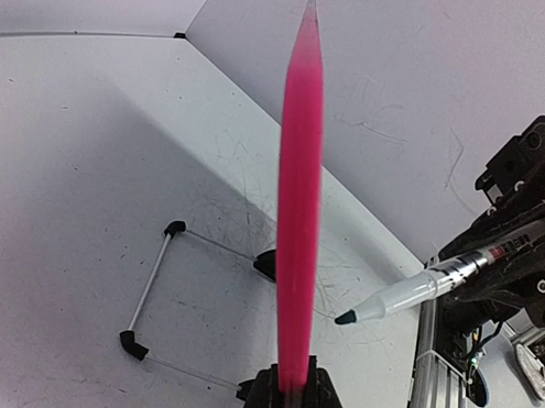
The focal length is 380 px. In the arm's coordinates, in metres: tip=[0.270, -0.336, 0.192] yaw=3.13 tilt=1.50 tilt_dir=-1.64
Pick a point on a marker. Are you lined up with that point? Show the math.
Marker: at (450, 274)
Spot straight below the gripper: below the picture
Gap right in the picture: about 0.033 m
Gap up in the picture: about 0.029 m
Picture right, in the arm's axes = (cos(yaw), sin(yaw)) = (cos(3.13), sin(3.13)) = (-1.000, 0.012)
Picture up, in the arm's axes = (-sin(yaw), cos(yaw)) = (-0.012, -1.000)
Move = gap right * picture right + gap up * picture up = 0.033 * (-1.000, 0.012) + 0.029 * (-0.012, -1.000) = (-0.033, -0.029) m
Goal = tip + move = (0.270, -0.336) + (-0.033, -0.029) = (0.237, -0.365) m
Length of the move = sqrt((-0.033)^2 + (-0.029)^2) = 0.044 m
Lined up (within 0.02 m)? 0.044 >= 0.02, so no
